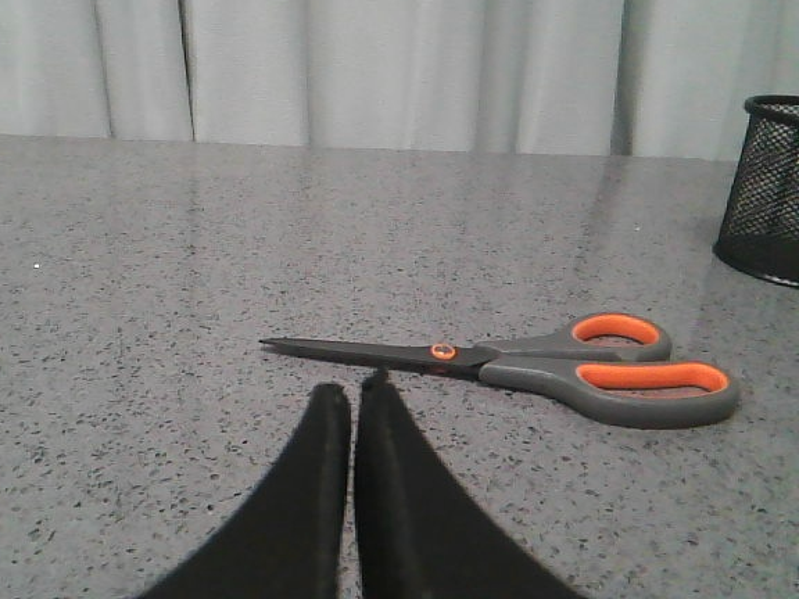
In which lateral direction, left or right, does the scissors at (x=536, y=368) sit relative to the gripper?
Right for the scissors at (x=536, y=368).
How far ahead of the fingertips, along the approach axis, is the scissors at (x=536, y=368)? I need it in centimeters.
Approx. 15.2 cm.
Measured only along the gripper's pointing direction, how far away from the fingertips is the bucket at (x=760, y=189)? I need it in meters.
Looks like 0.288 m.
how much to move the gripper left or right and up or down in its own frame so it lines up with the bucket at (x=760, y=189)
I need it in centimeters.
The sideways and vertical offset from the gripper's axis to the bucket at (x=760, y=189) is 24.2 cm right and 4.3 cm down.
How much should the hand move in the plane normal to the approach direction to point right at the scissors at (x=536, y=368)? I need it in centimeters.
Move the gripper 7.8 cm right and 8.0 cm down.
